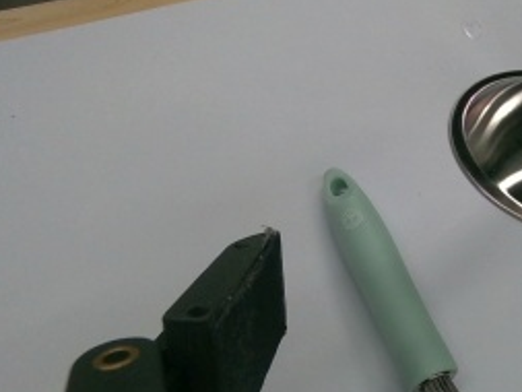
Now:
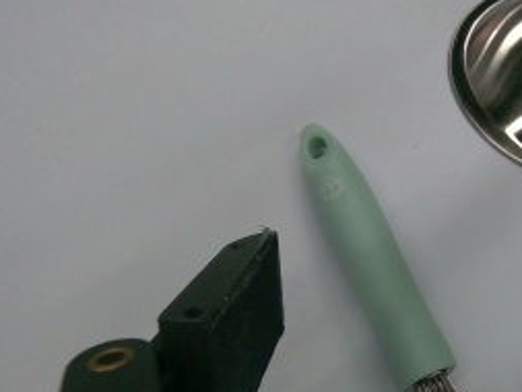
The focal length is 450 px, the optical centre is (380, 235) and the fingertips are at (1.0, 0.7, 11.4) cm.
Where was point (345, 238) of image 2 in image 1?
[361, 260]
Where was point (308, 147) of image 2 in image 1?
[330, 186]
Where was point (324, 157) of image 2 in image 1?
[345, 195]
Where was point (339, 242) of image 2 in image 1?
[355, 264]
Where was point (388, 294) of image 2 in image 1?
[398, 306]
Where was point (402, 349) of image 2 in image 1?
[407, 354]
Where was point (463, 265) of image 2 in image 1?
[461, 292]
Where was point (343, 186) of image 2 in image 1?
[362, 218]
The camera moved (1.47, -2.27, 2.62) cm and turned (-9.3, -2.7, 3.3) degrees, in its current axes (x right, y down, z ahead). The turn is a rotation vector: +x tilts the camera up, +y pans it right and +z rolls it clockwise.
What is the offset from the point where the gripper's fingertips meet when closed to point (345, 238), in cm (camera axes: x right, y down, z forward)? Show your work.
In image 1: (361, 260)
Lens distortion: small
Corrected for the turn = (361, 260) rotated by (9.3, 2.7, -3.3) degrees = (382, 187)
Shift in y = 187 − 238 = -51 px
Pixels from centre = 187 − 235 = -48 px
Depth = (focal length × move down − pixels from centre × move ahead) / shift = (450 × (-2.27) − (-48) × 2.62) / (-51) = (-1021.5 − (-125.76)) / (-51) = -895.74 / (-51) = 17.6 cm
Right of the camera = (x − centre x) × depth / focal length = (345 − 380) × 17.6 / 450 = -1.4 cm
Down from the camera = (y − centre y) × depth / focal length = (238 − 235) × 17.6 / 450 = 0.1 cm
From the fingertips = (right, down, depth) − fingertips = (-1.4, 0.1, 17.6) − (1.0, 0.7, 11.4) = (-2.4, -0.6, 6.2) cm
Between the fingers? no
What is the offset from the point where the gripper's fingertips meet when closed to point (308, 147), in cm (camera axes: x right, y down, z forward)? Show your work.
In image 1: (330, 186)
Lens distortion: small
Corrected for the turn = (330, 186) rotated by (9.3, 2.7, -3.3) degrees = (345, 113)
Shift in x = 345 − 308 = 37 px
Pixels from centre = 345 − 380 = -35 px
Depth = (focal length × move right − pixels from centre × move ahead) / shift = (450 × 1.47 − (-35) × 2.62) / 37 = (661.5 − (-91.7)) / 37 = 753.2 / 37 = 20.4 cm
Right of the camera = (x − centre x) × depth / focal length = (308 − 380) × 20.4 / 450 = -3.3 cm
Down from the camera = (y − centre y) × depth / focal length = (147 − 235) × 20.4 / 450 = -4.0 cm
From the fingertips = (right, down, depth) − fingertips = (-3.3, -4.0, 20.4) − (1.0, 0.7, 11.4) = (-4.3, -4.7, 9.0) cm
Between the fingers? no
